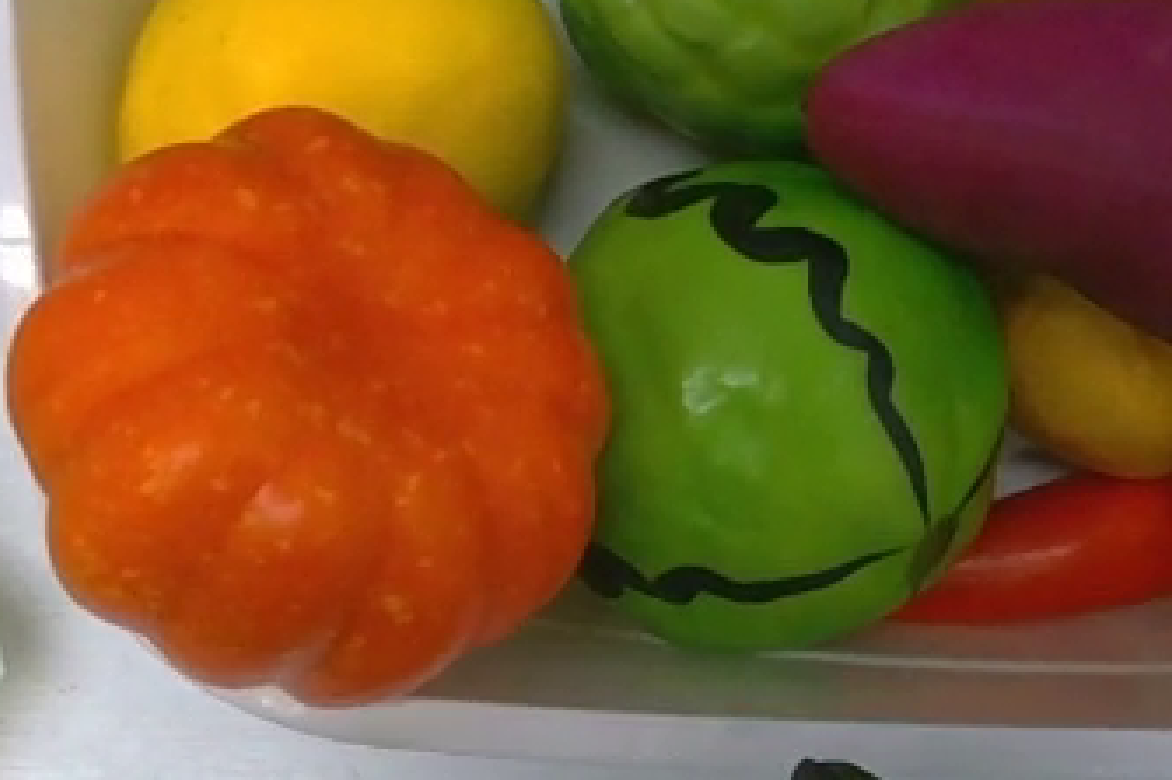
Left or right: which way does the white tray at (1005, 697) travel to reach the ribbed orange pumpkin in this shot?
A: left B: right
A
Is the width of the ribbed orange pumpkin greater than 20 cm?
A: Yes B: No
B
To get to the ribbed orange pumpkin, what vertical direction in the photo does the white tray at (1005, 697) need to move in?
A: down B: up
B
